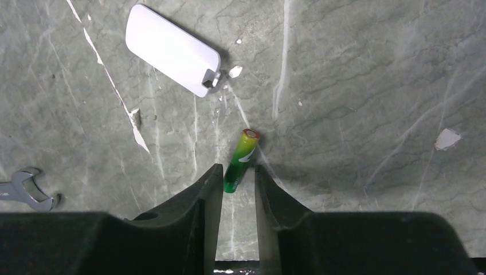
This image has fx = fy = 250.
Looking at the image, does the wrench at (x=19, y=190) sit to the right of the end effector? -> no
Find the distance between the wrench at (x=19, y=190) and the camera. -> 23.9 cm
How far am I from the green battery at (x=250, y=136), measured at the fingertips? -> 2.4 cm
